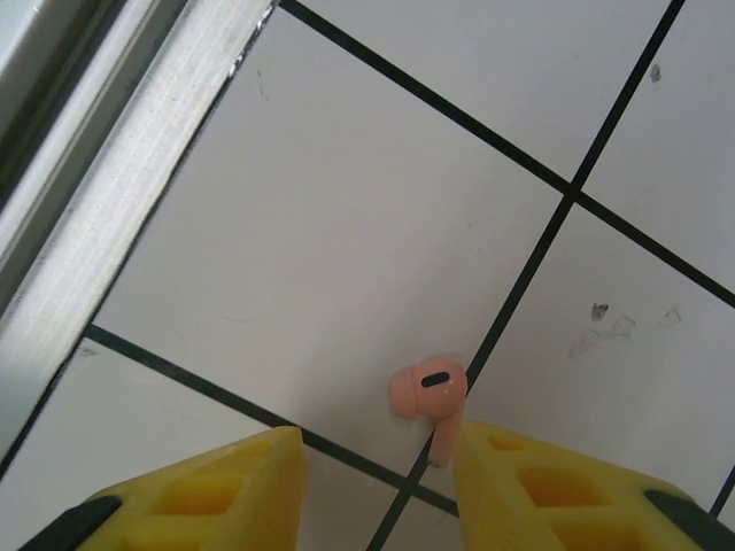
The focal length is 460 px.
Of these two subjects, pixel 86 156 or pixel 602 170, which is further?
pixel 602 170

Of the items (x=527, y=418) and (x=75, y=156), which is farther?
(x=527, y=418)

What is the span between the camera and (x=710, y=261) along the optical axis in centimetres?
14.4

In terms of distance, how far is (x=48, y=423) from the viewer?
0.12 meters

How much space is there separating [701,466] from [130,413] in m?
0.18

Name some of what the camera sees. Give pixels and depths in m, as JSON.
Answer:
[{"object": "pink earbud", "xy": [426, 390], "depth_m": 0.125}, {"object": "white-tiled bench", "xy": [343, 207], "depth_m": 0.125}]

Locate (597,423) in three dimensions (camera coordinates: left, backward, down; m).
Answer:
(-0.072, -0.141, 0.045)

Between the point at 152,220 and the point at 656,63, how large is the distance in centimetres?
15.4

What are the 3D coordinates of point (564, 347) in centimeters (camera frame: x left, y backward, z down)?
(-6.0, -13.8, 2.0)

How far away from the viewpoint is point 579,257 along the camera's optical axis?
0.14 meters

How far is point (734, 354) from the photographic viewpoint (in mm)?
148

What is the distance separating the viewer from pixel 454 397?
0.12 m

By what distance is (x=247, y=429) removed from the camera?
125 millimetres

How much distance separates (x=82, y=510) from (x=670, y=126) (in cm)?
17.2

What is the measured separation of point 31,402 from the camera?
4.54 inches

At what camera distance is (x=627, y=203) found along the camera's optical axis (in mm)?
138

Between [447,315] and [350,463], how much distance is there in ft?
0.17
